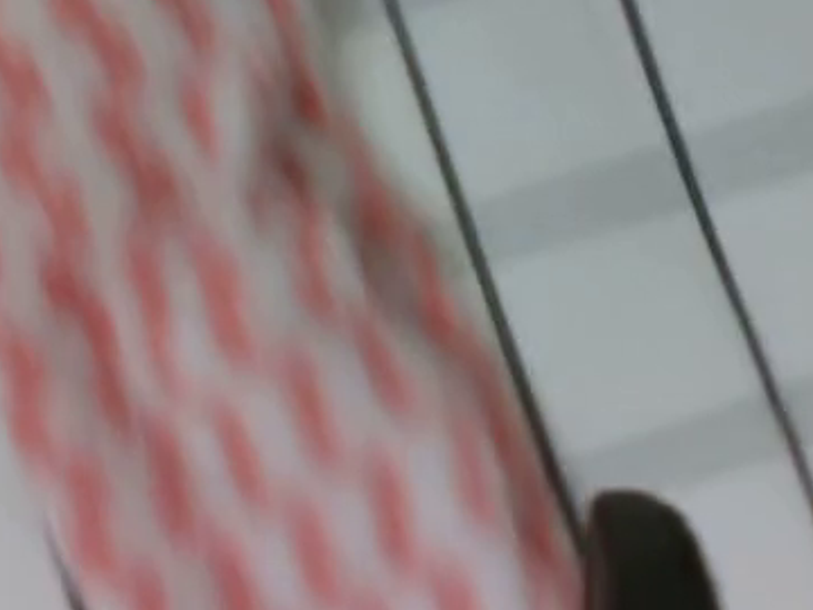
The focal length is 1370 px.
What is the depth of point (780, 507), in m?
0.235
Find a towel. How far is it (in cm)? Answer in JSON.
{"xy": [242, 376], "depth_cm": 22.0}
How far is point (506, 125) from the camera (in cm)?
22.7
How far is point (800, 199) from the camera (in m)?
0.235
